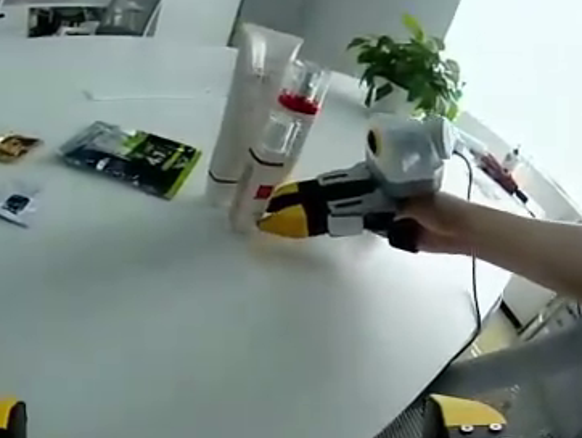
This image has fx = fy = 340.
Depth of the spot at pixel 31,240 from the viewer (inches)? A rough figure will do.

9 inches.

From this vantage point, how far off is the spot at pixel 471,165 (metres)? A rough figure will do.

The camera is 1.21 metres from the spot at pixel 471,165.

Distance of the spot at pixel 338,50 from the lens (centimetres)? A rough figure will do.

It's roughly 274 centimetres from the lens.

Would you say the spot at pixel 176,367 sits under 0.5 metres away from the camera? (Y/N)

Y

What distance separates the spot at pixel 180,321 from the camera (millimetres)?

The spot at pixel 180,321 sits about 228 millimetres away.

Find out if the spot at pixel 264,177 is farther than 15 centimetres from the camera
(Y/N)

Y

